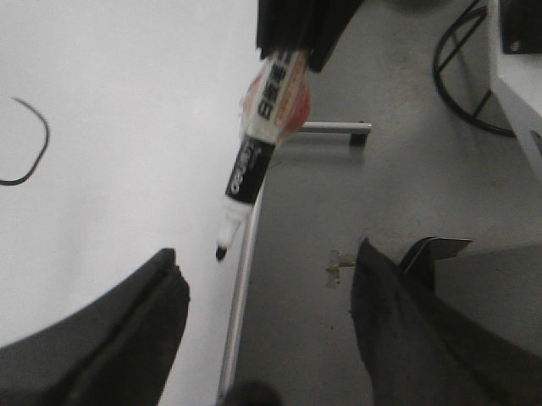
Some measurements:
Estimate the distance between the camera and point (253,109). No need to be exact. Tell me briefly. -> Looks like 18 cm.
Estimate the distance between the camera and point (280,293). No need to be exact. Tell me briefly. -> Looks like 112 cm.
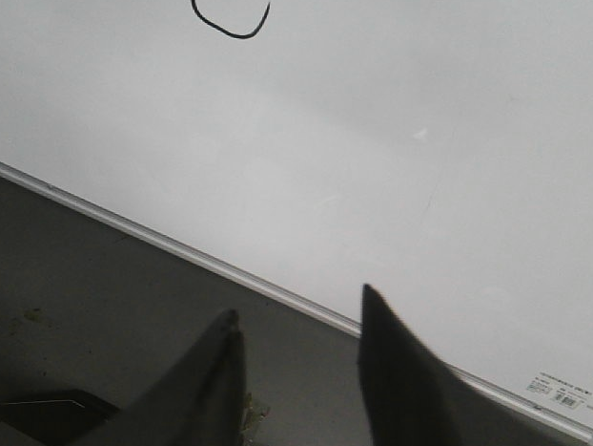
Estimate the distance between the camera and point (287,106). No need to be exact. Tell me briefly. -> Looks like 37 cm.
Estimate the distance between the camera and point (115,154). No need to be exact. Tell me briefly. -> Looks like 45 cm.
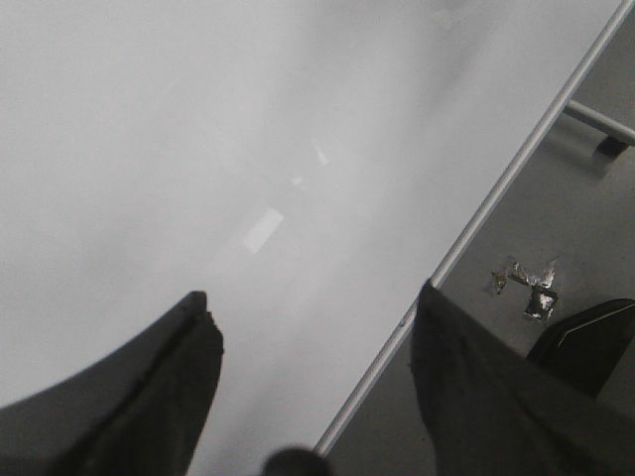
Estimate the distance between the camera and point (14,320). No need to be exact. Tell me briefly. -> Looks like 23 cm.
Estimate the distance between the camera and point (593,284). No need to be exact. Tell me briefly. -> Looks like 106 cm.
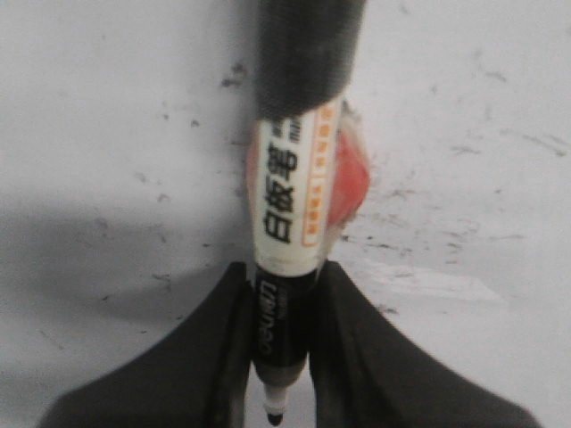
Estimate the distance between the camera and point (318,407). No need to be exact. Tell me briefly. -> Looks like 10 cm.
Estimate the distance between the camera and point (252,42). No need to be exact. Tell me briefly. -> Looks like 10 cm.
